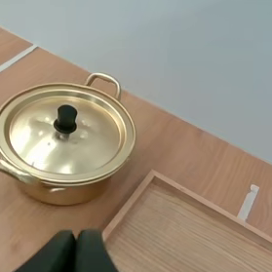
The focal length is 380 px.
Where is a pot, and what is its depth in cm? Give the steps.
Position in the image: (62, 151)
Opposite edges: (0, 157), (134, 128)
Apparent size = √((134 − 0)² + (157 − 128)²) = 137 px
Physical size ≈ 16.1 cm
Distance = focal length × physical size ÷ apparent size = 380 × 16.1 ÷ 137 = 44.7 cm
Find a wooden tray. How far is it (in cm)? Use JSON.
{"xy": [226, 268], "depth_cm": 43.0}
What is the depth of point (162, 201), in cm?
48.3
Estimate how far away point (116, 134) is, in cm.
46.1
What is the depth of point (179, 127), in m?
0.602
